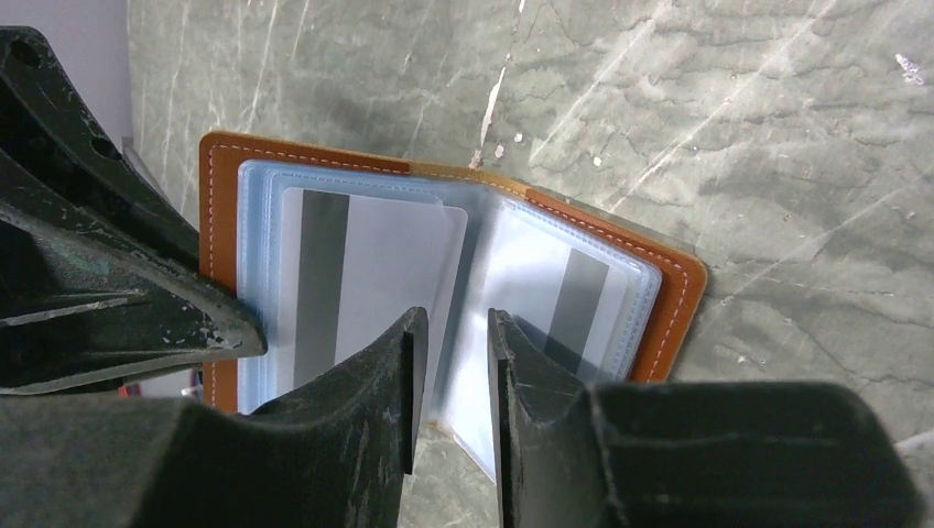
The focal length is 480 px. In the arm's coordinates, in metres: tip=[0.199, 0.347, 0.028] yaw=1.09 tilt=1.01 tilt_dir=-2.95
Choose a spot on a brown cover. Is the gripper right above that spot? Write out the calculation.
Brown cover: pixel (228, 149)
Spot straight below the gripper: (501, 309)
Gap right in the image ≈ -0.035 m
Gap up in the image ≈ 0.053 m
Image right, in the arm's axes = (cos(yaw), sin(yaw)) = (cos(1.09), sin(1.09)) = (0.462, 0.887)
Image up, in the arm's axes = (-sin(yaw), cos(yaw)) = (-0.887, 0.462)
Move = gap right × image right + gap up × image up = -0.035 × (0.462, 0.887) + 0.053 × (-0.887, 0.462) = (-0.063, -0.007) m
New position = tip + move = (0.199, 0.347) + (-0.063, -0.007) = (0.136, 0.340) m
Length of the move = √((-0.063)² + (-0.007)²) = 0.063 m
Lined up (within 0.02 m)? 0.063 ≥ 0.02, so no
